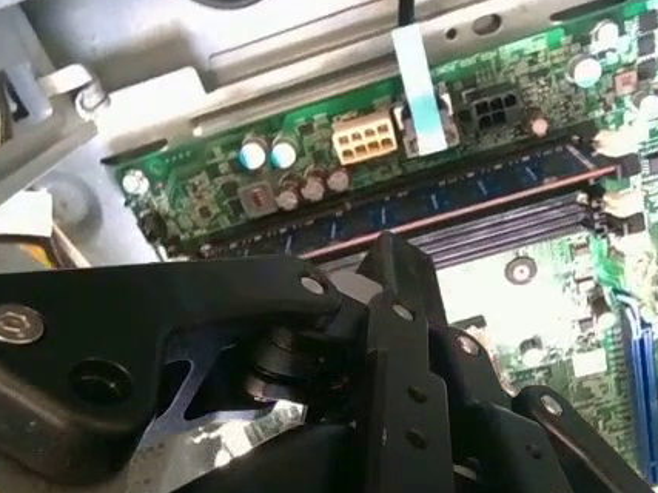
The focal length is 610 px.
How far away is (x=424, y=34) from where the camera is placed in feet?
0.635

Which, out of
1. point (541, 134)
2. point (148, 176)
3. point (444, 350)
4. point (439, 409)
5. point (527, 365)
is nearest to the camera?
point (439, 409)

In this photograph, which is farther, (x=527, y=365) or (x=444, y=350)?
(x=527, y=365)

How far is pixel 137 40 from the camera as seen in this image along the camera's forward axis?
205 millimetres

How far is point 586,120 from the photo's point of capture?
193 mm

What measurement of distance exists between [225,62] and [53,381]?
0.158 metres

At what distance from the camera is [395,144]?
0.615 feet

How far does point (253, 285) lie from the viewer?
103 mm

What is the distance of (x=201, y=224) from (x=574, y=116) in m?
0.130

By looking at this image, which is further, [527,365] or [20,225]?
[527,365]

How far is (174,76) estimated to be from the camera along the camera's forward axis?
0.655 ft

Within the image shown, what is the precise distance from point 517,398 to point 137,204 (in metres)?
0.151

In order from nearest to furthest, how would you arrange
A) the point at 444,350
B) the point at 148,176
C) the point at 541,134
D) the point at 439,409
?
the point at 439,409
the point at 444,350
the point at 541,134
the point at 148,176

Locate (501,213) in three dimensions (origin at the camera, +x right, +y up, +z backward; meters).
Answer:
(0.058, 0.011, -0.203)

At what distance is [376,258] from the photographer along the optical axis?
0.479ft

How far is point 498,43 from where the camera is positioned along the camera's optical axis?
193mm

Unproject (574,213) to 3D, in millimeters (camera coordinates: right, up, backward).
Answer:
(83, 11, -202)

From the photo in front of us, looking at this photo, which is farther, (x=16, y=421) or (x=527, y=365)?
(x=527, y=365)

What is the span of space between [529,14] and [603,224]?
0.070 metres

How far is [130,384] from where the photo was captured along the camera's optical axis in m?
0.072

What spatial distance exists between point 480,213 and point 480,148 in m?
0.021

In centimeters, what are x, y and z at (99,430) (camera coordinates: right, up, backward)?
(-2.4, -2.0, -6.5)

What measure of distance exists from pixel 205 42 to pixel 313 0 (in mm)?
37
